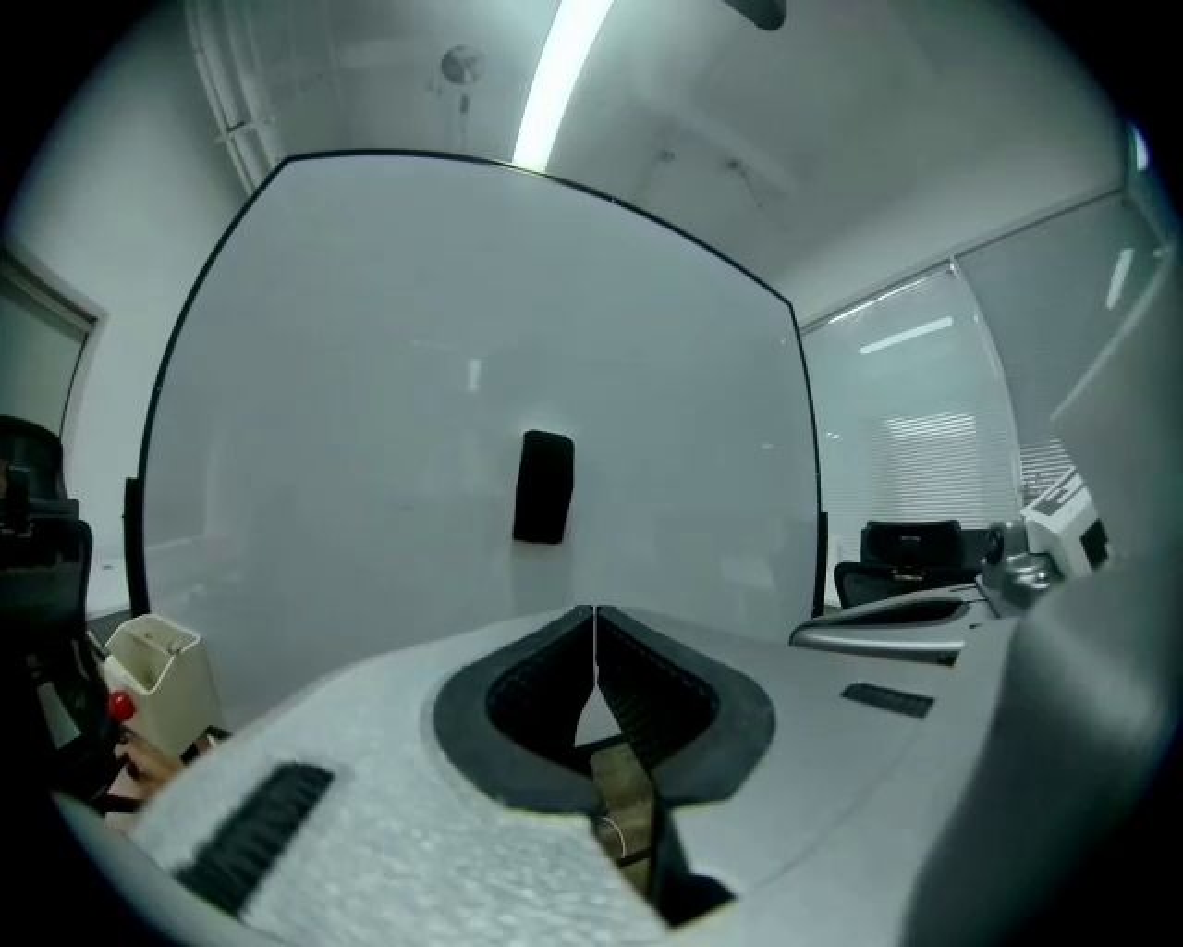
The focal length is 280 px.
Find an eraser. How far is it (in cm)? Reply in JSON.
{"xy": [542, 487], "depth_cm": 26.4}
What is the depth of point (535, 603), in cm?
27.7
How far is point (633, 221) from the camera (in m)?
0.40
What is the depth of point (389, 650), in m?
0.21
